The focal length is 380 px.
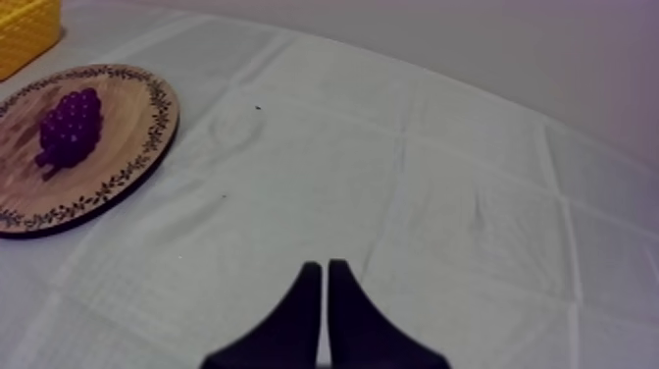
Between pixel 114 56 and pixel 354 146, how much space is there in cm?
36.6

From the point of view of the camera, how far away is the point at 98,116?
32.8cm

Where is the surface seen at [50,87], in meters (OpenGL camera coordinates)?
(-0.365, 0.124, -0.367)

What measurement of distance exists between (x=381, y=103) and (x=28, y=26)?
52.2 cm

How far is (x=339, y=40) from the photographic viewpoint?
580 millimetres

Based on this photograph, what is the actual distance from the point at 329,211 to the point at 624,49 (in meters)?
0.571

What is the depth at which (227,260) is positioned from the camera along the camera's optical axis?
0.286 metres

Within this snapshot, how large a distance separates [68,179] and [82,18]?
16.89 inches

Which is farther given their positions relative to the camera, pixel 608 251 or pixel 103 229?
pixel 608 251

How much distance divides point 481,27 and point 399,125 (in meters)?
0.235

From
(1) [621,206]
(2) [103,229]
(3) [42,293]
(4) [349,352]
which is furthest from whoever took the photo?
(1) [621,206]

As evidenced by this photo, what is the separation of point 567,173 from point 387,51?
0.333m

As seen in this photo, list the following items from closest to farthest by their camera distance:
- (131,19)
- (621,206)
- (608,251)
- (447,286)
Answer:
(447,286) → (608,251) → (621,206) → (131,19)

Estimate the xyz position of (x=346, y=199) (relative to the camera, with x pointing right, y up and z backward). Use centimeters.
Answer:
(0.6, -1.3, -35.6)

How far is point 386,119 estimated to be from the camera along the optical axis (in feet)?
1.507

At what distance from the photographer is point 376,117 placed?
1.500 feet

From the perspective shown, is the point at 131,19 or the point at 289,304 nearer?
the point at 289,304

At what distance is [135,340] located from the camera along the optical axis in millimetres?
221

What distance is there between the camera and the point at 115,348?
0.694 ft

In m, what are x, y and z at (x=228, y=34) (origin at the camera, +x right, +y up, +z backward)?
(-0.171, 0.232, -0.535)

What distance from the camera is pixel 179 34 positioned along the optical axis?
0.514m

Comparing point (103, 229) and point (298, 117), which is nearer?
point (103, 229)

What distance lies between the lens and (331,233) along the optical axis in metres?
0.326
